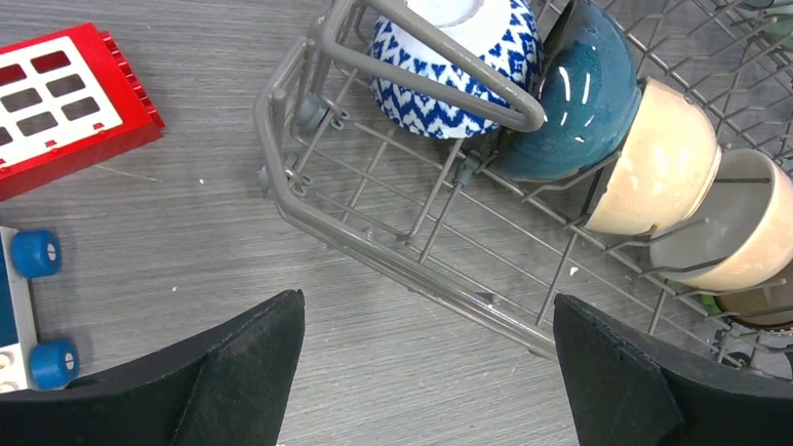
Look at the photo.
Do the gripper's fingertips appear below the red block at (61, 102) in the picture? Yes.
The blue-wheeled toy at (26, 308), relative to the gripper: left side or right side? Left.
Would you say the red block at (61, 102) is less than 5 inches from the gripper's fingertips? No.
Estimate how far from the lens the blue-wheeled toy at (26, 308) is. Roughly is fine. Approximately 10 inches.
